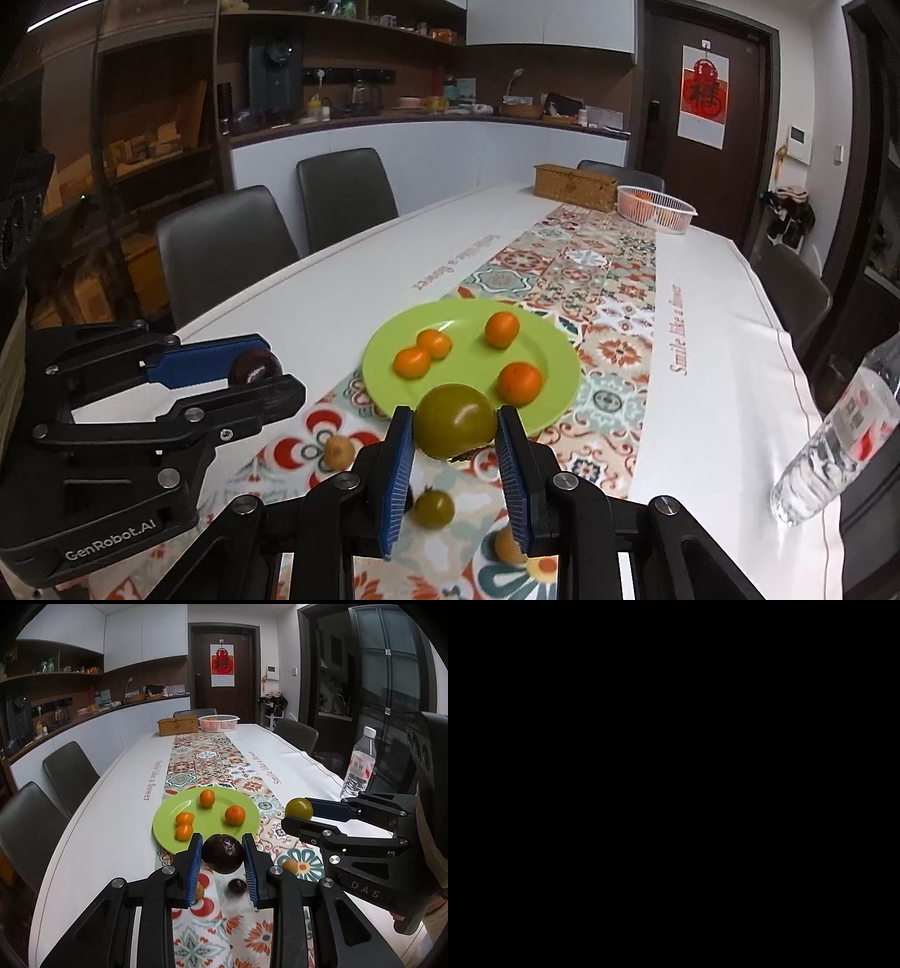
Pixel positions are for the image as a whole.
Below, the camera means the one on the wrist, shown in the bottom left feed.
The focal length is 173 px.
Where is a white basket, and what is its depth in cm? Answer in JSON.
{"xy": [218, 722], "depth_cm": 96.8}
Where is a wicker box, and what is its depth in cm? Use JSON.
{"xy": [176, 725], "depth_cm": 98.6}
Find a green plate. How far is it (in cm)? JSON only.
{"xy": [245, 824], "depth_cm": 33.1}
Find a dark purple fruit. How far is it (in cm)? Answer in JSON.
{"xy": [222, 853], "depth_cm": 10.5}
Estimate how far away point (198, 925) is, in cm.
18.4
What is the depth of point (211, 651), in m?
1.77
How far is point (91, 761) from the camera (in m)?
1.08
